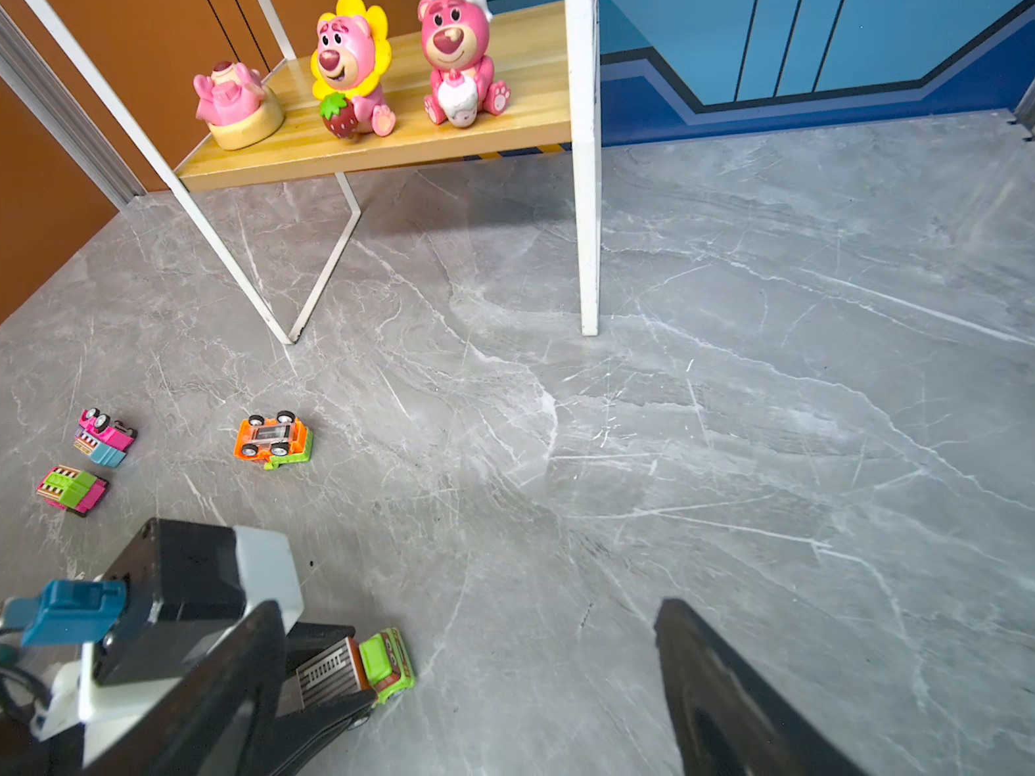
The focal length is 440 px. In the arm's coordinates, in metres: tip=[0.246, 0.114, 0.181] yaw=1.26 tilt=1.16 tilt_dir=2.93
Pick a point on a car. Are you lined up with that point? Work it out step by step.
Car: pixel (276, 440)
Going straight down, the gripper lands at: (542, 698)
Offset right in the image ~ -0.177 m
Offset up in the image ~ 0.151 m
Image right, in the arm's axes = (cos(yaw), sin(yaw)) = (cos(1.26), sin(1.26)) = (0.306, 0.952)
Image up, in the arm's axes = (-sin(yaw), cos(yaw)) = (-0.952, 0.306)
Move = offset right * image right + offset up * image up = -0.177 * (0.306, 0.952) + 0.151 * (-0.952, 0.306) = (-0.198, -0.122) m
New position = tip + move = (0.246, 0.114) + (-0.198, -0.122) = (0.048, -0.008) m
Length of the move = sqrt((-0.198)**2 + (-0.122)**2) = 0.233 m
Lined up (within 0.02 m)? 0.233 >= 0.02, so no
